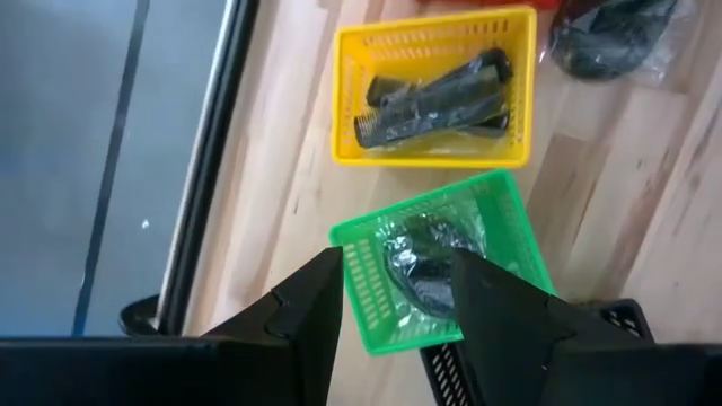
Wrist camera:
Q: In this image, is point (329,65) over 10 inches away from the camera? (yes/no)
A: Yes
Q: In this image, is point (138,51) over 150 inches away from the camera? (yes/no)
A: No
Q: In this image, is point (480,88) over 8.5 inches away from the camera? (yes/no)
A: Yes
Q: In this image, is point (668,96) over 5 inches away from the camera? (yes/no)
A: Yes
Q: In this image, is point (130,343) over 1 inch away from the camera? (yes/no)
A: Yes
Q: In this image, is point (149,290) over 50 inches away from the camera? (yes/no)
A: Yes
